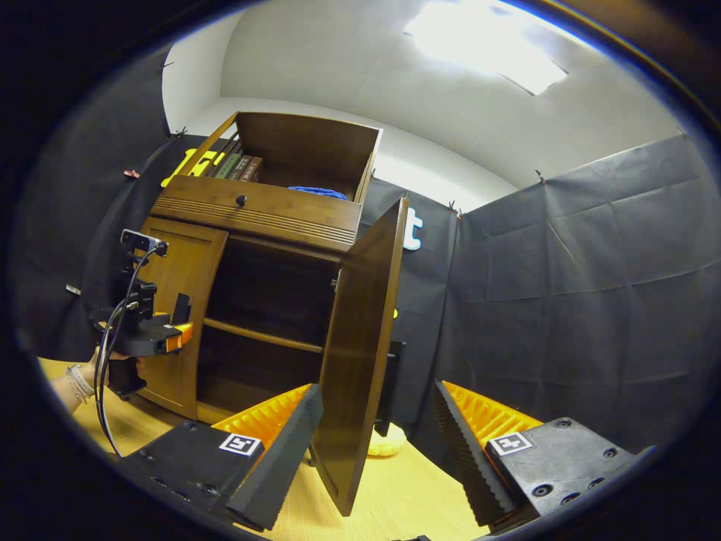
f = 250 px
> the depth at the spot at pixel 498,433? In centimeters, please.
It's about 6.6 centimeters away.
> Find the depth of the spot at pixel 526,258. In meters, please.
Somewhere near 0.814 meters.
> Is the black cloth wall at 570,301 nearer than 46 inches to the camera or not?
yes
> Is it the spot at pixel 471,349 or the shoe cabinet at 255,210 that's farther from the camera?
The spot at pixel 471,349 is the more distant one.
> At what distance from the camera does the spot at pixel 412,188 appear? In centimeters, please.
It's about 147.3 centimeters away.
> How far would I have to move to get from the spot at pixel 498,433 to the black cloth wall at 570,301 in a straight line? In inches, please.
About 31.8 inches.
